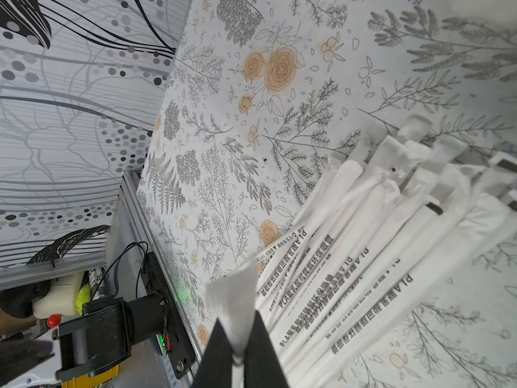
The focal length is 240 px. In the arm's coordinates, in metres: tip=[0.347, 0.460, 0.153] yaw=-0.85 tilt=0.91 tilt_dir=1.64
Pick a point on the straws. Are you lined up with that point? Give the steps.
Straws: pixel (363, 255)
Spot straight below the gripper: (359, 263)
Gap right in the image ≈ 0.002 m
Gap up in the image ≈ 0.007 m
Image right, in the arm's axes = (cos(yaw), sin(yaw)) = (cos(-0.85), sin(-0.85)) = (0.660, -0.751)
Image up, in the arm's axes = (-sin(yaw), cos(yaw)) = (0.751, 0.660)
Move = gap right × image right + gap up × image up = 0.002 × (0.660, -0.751) + 0.007 × (0.751, 0.660) = (0.007, 0.003) m
New position = tip + move = (0.347, 0.460) + (0.007, 0.003) = (0.354, 0.463) m
Distance to move = √(0.007² + 0.003²) = 0.008 m
Lined up (within 0.02 m)? 0.008 < 0.02, so yes
